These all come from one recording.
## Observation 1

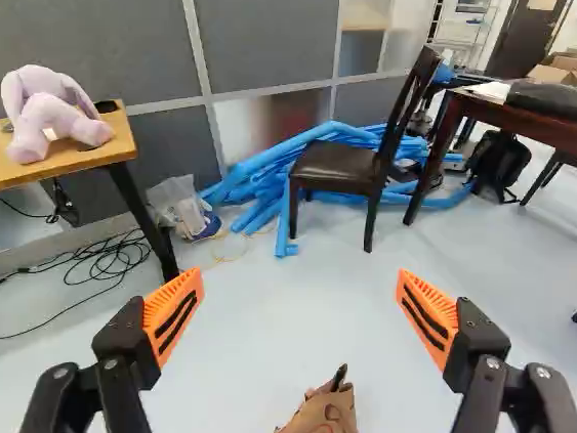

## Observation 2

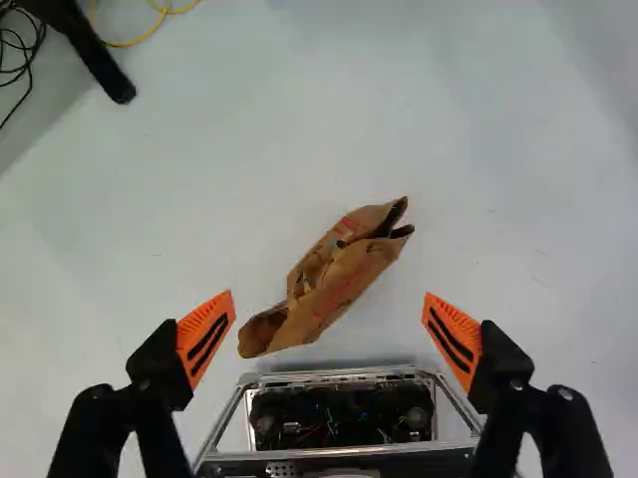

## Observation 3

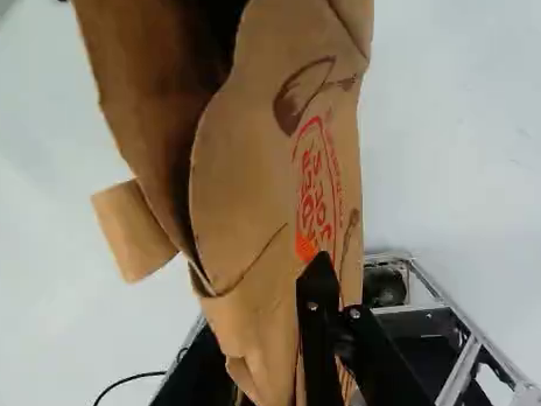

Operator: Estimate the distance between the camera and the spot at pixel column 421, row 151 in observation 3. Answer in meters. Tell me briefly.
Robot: Estimated at 0.77 meters.
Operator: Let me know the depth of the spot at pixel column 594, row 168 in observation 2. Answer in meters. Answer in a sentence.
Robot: Its depth is about 0.69 meters.
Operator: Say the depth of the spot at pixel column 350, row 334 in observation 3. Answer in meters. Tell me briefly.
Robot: About 0.12 meters.
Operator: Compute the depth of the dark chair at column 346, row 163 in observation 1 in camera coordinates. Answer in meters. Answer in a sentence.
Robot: I'd estimate 1.21 meters.
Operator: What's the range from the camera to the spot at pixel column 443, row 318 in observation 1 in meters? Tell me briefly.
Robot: Roughly 0.12 meters from the viewpoint.
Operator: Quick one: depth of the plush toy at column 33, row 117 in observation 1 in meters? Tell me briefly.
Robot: 0.65 meters.
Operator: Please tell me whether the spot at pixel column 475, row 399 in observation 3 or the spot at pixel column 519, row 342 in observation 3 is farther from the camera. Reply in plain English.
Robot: Looks like the spot at pixel column 519, row 342 in observation 3.
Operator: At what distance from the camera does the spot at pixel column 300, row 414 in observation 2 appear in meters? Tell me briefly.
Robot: Estimated at 0.60 meters.
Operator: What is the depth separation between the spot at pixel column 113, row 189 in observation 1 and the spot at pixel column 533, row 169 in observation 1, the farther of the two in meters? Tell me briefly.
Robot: by 0.71 meters
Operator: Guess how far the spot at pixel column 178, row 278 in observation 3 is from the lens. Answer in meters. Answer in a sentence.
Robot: That's 0.93 meters.
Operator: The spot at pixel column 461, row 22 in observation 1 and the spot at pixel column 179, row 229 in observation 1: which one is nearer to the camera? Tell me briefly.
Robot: the spot at pixel column 179, row 229 in observation 1
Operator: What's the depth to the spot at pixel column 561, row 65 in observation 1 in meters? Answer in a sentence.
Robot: It's 3.62 meters away.
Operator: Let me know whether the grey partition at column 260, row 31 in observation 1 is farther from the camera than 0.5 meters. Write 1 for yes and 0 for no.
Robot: 1
